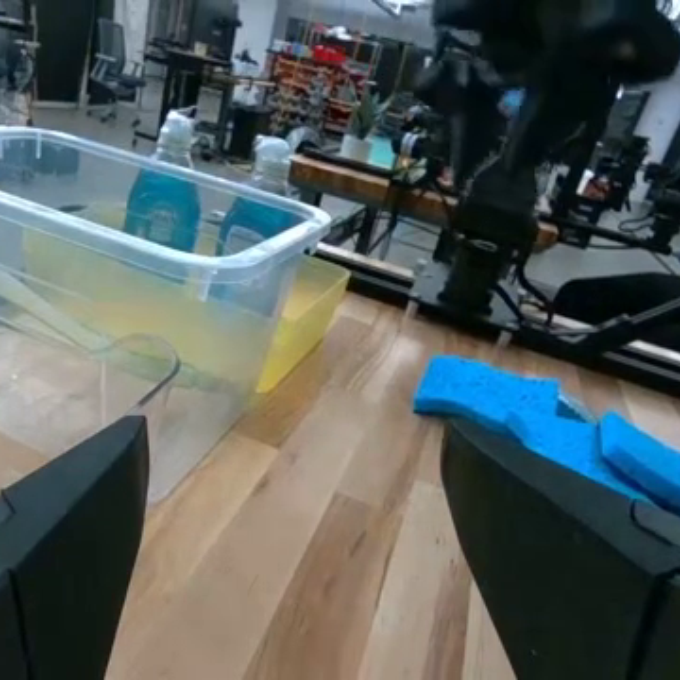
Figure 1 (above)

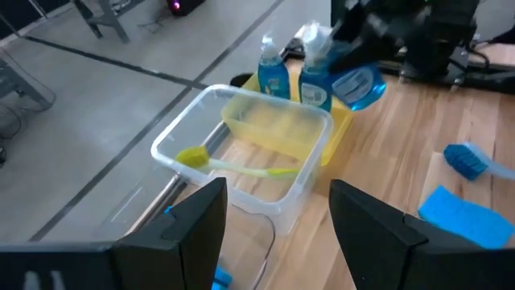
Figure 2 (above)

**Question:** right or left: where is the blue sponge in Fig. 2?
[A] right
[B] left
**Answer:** [A] right

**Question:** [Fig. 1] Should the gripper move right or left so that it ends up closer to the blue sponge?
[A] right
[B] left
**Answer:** [A] right

